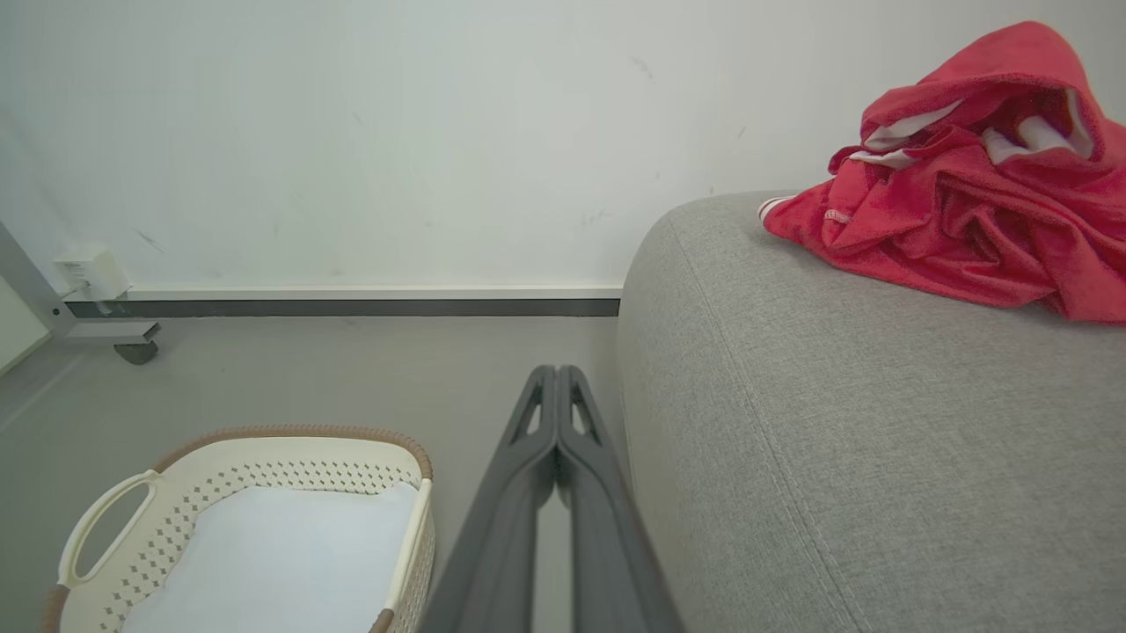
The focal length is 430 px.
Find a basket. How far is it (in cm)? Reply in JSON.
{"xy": [263, 466], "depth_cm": 48.4}
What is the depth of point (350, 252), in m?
0.788
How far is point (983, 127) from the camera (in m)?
0.246
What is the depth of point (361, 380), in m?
0.738
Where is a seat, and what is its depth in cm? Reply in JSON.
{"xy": [836, 423], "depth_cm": 22.2}
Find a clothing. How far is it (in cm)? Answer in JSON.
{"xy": [959, 203], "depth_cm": 24.9}
